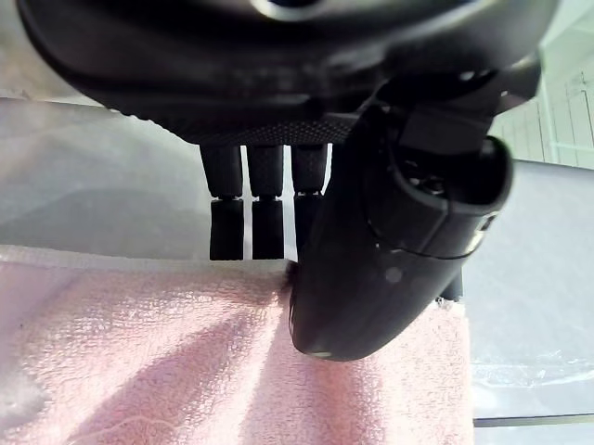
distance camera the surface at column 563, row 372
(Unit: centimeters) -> 25.1 cm
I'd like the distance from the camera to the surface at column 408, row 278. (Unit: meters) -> 0.062 m
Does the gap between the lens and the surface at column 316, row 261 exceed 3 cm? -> Yes
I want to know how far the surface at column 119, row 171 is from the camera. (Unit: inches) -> 9.1 in
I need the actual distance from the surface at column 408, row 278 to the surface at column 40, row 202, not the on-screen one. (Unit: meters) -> 0.279 m
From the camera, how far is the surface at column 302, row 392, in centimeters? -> 10.9 cm
